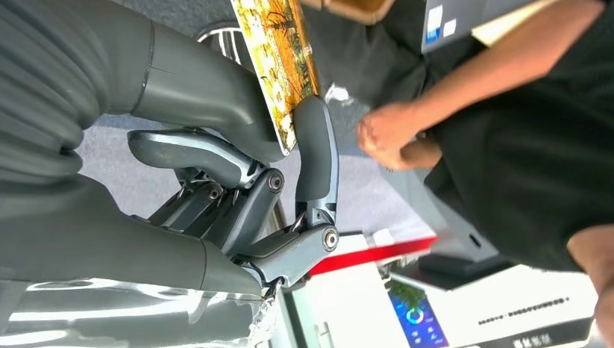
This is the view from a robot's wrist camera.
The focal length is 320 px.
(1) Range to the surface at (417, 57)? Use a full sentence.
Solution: The depth of the surface at (417, 57) is 0.571 metres.
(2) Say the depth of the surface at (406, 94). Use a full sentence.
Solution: Relative to the camera, the surface at (406, 94) sits at a depth of 0.603 metres.
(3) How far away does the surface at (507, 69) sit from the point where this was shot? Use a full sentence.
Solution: The surface at (507, 69) is at a depth of 0.449 metres.
